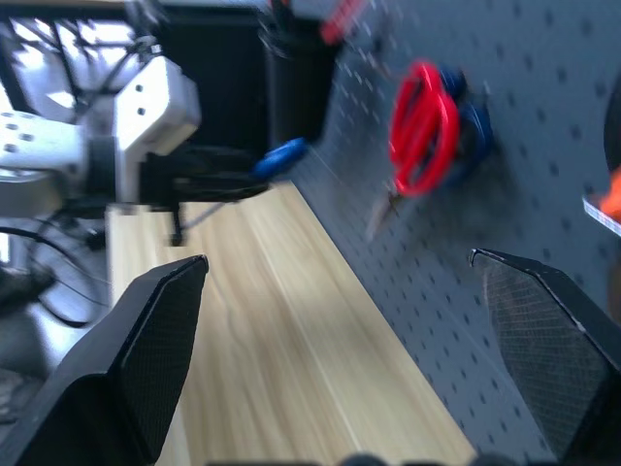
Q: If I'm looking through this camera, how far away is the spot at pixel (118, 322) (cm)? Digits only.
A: 7.0
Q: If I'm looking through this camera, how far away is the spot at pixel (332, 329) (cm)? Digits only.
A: 42.8
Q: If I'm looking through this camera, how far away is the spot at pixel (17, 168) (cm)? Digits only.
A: 23.0
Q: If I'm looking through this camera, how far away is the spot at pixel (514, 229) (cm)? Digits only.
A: 25.4
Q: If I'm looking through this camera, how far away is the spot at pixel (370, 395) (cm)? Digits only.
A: 37.1
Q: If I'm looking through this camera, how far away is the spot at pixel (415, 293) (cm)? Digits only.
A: 37.9
